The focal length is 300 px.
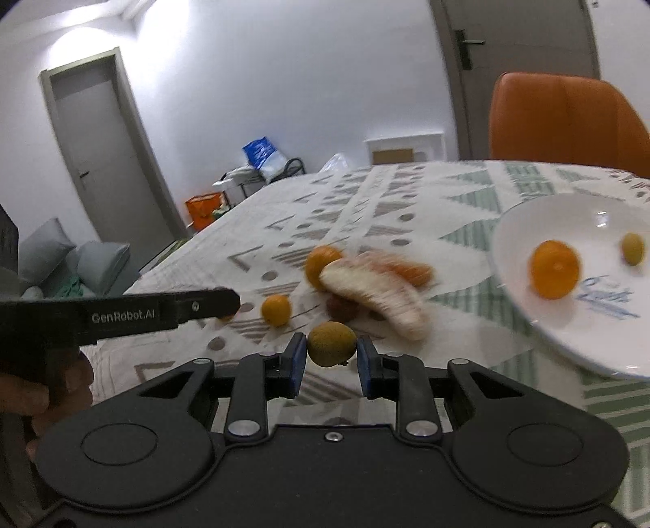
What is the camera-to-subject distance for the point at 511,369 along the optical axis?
149 mm

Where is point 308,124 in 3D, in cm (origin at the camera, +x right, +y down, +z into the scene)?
(-16.5, -91.8, 178.0)

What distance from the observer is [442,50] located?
1.204 m

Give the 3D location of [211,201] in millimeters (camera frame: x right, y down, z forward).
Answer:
(-1003, -551, 2294)

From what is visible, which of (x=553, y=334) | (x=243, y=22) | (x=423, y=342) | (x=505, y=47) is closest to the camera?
(x=553, y=334)

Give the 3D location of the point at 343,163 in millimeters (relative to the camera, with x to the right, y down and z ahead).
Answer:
(57, -603, 1667)

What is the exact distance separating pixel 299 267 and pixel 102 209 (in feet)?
8.375

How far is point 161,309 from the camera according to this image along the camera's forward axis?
13.6 centimetres

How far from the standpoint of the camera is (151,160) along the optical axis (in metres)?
2.230

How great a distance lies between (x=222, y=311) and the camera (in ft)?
0.610

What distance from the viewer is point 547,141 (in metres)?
0.530

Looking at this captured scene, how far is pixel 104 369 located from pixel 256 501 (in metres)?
0.301

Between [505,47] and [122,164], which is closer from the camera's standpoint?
[505,47]

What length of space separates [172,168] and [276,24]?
166.1 centimetres

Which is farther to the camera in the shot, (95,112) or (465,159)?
(95,112)

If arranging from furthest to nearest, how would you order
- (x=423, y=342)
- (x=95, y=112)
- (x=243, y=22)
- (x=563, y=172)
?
(x=95, y=112)
(x=243, y=22)
(x=563, y=172)
(x=423, y=342)

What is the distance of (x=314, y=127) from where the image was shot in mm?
1778

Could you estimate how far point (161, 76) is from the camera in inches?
74.79

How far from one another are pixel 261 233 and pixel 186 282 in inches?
4.71

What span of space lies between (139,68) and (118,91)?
0.955 feet

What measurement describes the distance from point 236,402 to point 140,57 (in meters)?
3.156

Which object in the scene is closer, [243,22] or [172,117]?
[243,22]

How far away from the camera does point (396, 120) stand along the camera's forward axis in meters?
1.557
